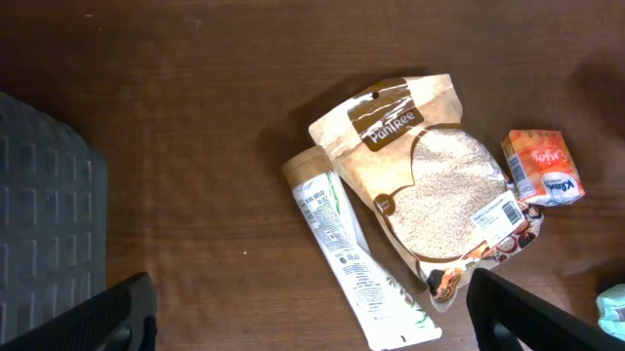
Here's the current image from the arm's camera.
Question: How far from the camera would you say the surface at (142, 287) is? Report lengths in cm. A rough figure will do. Spell it out.
Answer: nine centimetres

Question: Quick one: depth of the surface at (604, 22)? Report lengths in cm. A rough figure will do. Spell it out.
Answer: thirty-seven centimetres

Question: So is the surface at (78, 320) further from the camera than 10 centimetres, would you say?
Answer: no

